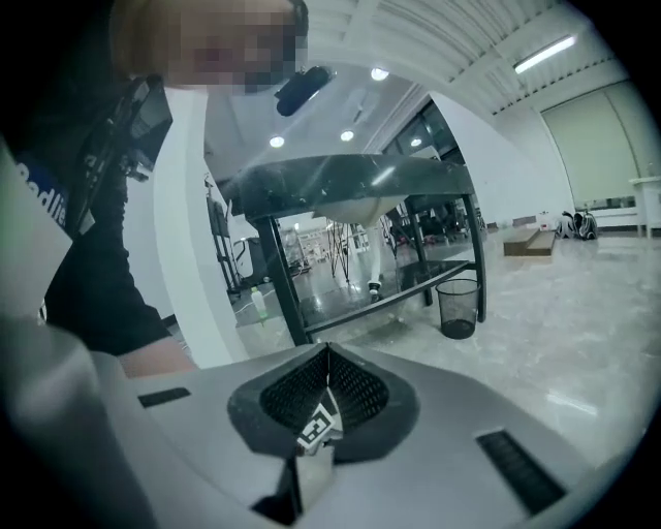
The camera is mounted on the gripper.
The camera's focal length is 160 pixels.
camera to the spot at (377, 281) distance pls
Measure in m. 0.643
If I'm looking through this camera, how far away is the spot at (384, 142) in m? 5.772
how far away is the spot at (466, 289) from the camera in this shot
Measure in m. 0.717
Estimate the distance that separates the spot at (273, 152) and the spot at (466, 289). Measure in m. 6.995
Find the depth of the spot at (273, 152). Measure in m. 5.112
